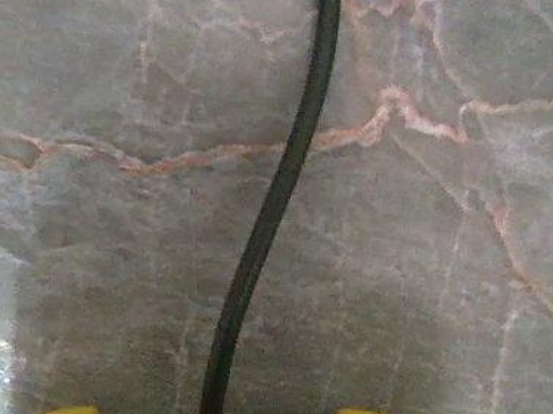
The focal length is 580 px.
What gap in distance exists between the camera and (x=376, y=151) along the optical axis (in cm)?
8.9

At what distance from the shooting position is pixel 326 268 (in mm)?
91

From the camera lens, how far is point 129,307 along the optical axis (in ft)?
0.295

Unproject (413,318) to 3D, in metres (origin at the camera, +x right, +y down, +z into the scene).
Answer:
(0.021, 0.018, 0.093)

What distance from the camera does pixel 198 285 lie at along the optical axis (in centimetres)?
9.0

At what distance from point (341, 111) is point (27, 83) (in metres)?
0.048

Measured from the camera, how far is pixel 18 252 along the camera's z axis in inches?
3.46

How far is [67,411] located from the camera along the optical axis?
0.083 meters

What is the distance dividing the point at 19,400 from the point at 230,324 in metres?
0.038

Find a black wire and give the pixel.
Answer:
(277, 202)

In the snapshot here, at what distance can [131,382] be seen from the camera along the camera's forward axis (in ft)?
0.299

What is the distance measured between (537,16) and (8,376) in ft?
0.325

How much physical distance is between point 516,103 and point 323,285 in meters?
0.040

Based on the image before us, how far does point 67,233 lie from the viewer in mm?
88

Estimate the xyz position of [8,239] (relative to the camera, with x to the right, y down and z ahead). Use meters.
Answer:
(-0.043, 0.005, 0.088)
